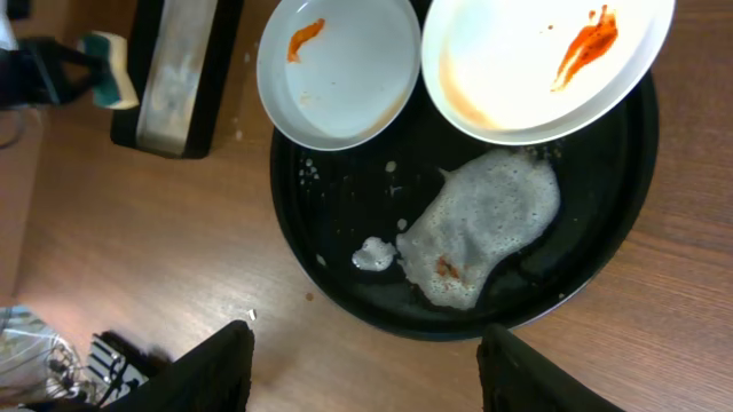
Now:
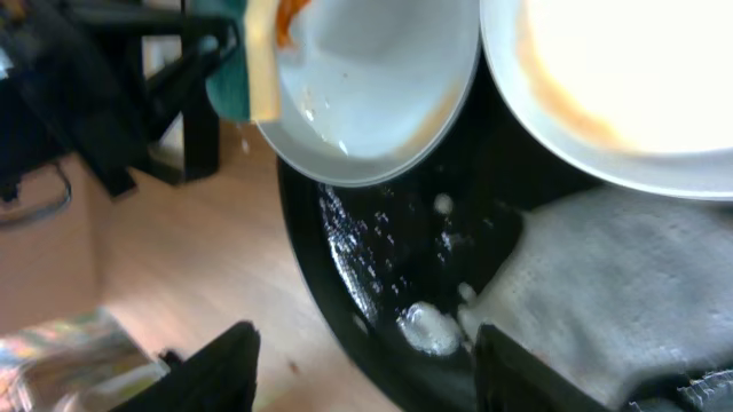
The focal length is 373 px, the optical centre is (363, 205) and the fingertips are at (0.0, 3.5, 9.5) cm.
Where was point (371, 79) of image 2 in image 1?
[350, 87]
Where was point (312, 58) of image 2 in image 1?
[310, 70]
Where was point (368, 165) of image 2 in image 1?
[341, 141]
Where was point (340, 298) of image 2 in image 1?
[309, 242]
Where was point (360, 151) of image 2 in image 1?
[336, 133]
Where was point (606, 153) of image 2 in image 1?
[485, 130]
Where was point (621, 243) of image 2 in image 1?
[492, 184]
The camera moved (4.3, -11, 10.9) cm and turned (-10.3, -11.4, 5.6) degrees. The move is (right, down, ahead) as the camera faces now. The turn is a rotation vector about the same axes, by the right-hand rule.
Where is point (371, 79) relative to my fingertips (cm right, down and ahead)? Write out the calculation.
In image 1: (350, 87)
Lens distortion: small
Corrected for the turn = (350, 87) rotated by (10.3, 11.4, -5.6) degrees = (411, 4)
Parallax in y = 4 - 79 = -75 px
Pixels from centre = 4 - 205 = -201 px
Depth = (focal length * move down - pixels from centre * move ahead) / parallax = (373 * (-11) - (-201) * 10.9) / (-75) = (-4103 - (-2190.9)) / (-75) = -1912.1 / (-75) = 25.5 cm
Right of the camera = (x - centre x) * depth / focal length = (371 - 363) * 25.5 / 373 = 0.5 cm
Down from the camera = (y - centre y) * depth / focal length = (79 - 205) * 25.5 / 373 = -8.6 cm
Offset = (right, down, depth) - fingertips = (0.5, -8.6, 25.5) - (0.0, 3.5, 9.5) = (0.5, -12.1, 16.0) cm
Between the fingers? no
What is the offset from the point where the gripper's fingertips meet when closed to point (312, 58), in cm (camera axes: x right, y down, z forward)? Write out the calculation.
In image 1: (310, 70)
Lens distortion: small
Corrected for the turn = (310, 70) rotated by (10.3, 11.4, -5.6) degrees = (366, -7)
Parallax in y = -7 - 58 = -65 px
Pixels from centre = -7 - 205 = -212 px
Depth = (focal length * move down - pixels from centre * move ahead) / parallax = (373 * (-11) - (-212) * 10.9) / (-65) = (-4103 - (-2310.8)) / (-65) = -1792.2 / (-65) = 27.6 cm
Right of the camera = (x - centre x) * depth / focal length = (312 - 363) * 27.6 / 373 = -3.8 cm
Down from the camera = (y - centre y) * depth / focal length = (58 - 205) * 27.6 / 373 = -10.9 cm
Offset = (right, down, depth) - fingertips = (-3.8, -10.9, 27.6) - (0.0, 3.5, 9.5) = (-3.8, -14.4, 18.1) cm
Between the fingers? no
